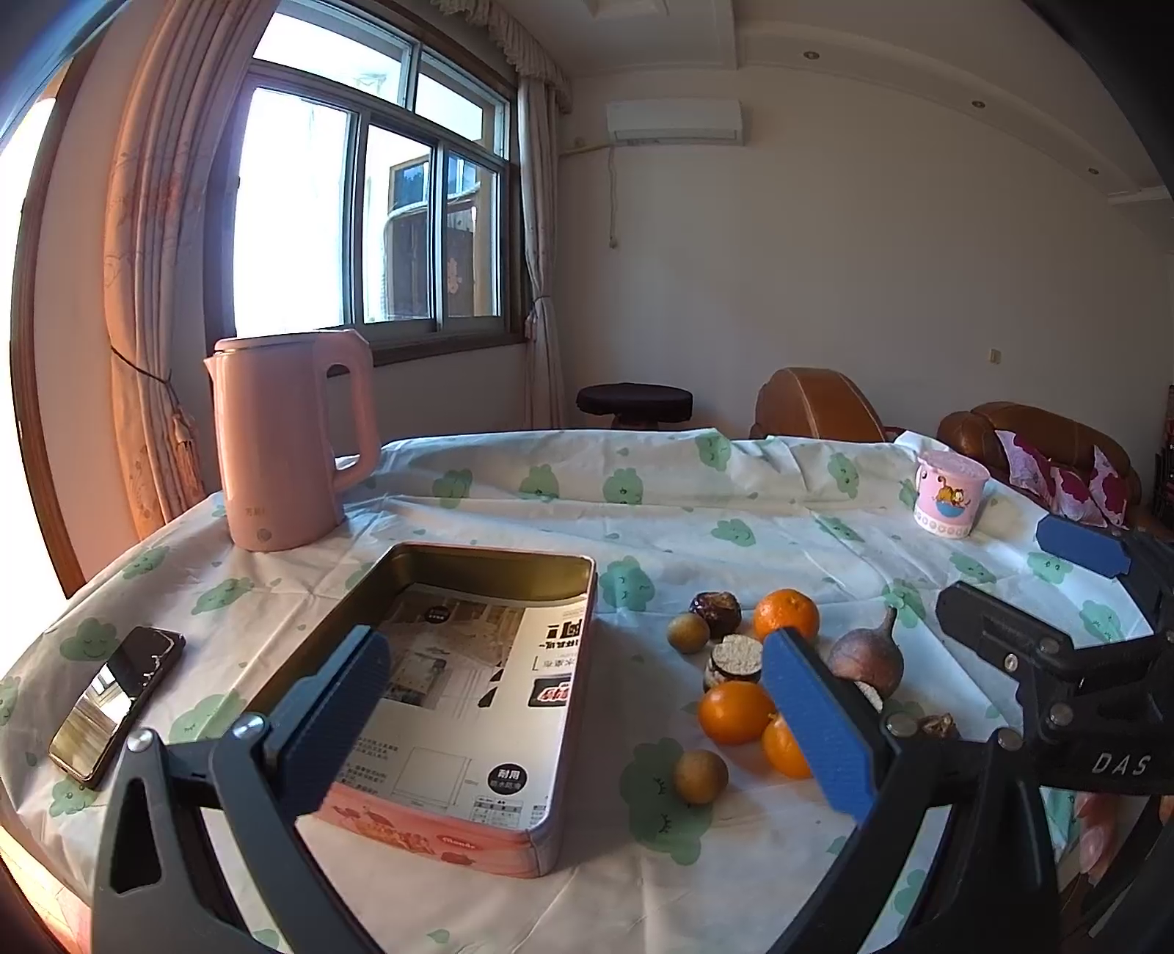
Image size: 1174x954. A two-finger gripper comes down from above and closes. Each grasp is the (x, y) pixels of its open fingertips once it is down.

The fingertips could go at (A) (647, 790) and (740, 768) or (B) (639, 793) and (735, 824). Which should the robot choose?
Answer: A

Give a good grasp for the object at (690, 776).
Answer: [[651, 770], [744, 797]]

